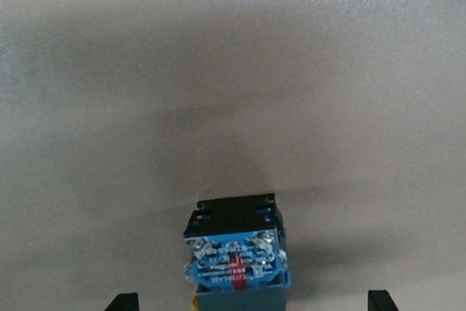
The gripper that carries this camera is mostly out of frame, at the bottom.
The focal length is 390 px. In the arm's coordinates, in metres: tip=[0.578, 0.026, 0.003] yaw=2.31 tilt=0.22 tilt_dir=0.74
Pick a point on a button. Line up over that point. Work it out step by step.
Button: at (242, 301)
Spot straight below the gripper: (254, 298)
Offset right in the image: about -0.002 m
Offset up in the image: about 0.018 m
Image right, in the arm's axes = (cos(yaw), sin(yaw)) = (cos(2.31), sin(2.31)) = (-0.674, 0.739)
Image up, in the arm's axes = (-sin(yaw), cos(yaw)) = (-0.739, -0.674)
Move = offset right * image right + offset up * image up = -0.002 * (-0.674, 0.739) + 0.018 * (-0.739, -0.674) = (-0.012, -0.014) m
Target = tip + move = (0.578, 0.026) + (-0.012, -0.014) = (0.566, 0.012) m
Length of the move = sqrt((-0.012)^2 + (-0.014)^2) = 0.018 m
Lined up before moving (within 0.02 m)? 0.018 < 0.02, so yes
